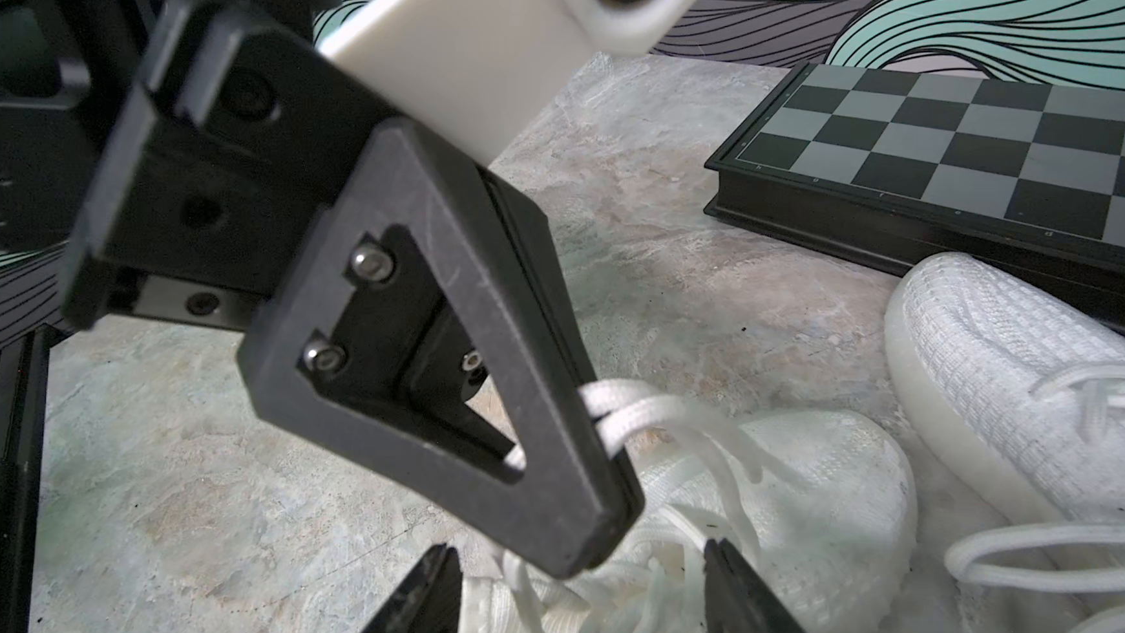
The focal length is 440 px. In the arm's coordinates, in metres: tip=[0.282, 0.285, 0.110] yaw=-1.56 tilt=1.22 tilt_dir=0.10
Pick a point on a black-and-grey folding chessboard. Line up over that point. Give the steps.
Black-and-grey folding chessboard: at (886, 168)
Spot straight below the gripper: (574, 564)
Offset right in the image ~ 0.172 m
Offset up in the image ~ 0.211 m
Image right, in the arm's axes = (cos(yaw), sin(yaw)) = (cos(-1.56), sin(-1.56)) = (0.011, -1.000)
Image up, in the arm's axes = (-sin(yaw), cos(yaw)) = (1.000, 0.011)
Move = offset right * image right + offset up * image up = 0.172 * (0.011, -1.000) + 0.211 * (1.000, 0.011) = (0.213, -0.170) m
Target = tip + move = (0.282, 0.285) + (0.213, -0.170) = (0.495, 0.115) m
Distance to move = sqrt(0.213**2 + (-0.170)**2) = 0.273 m
Lined up before moving (within 0.02 m)? 0.273 >= 0.02, so no
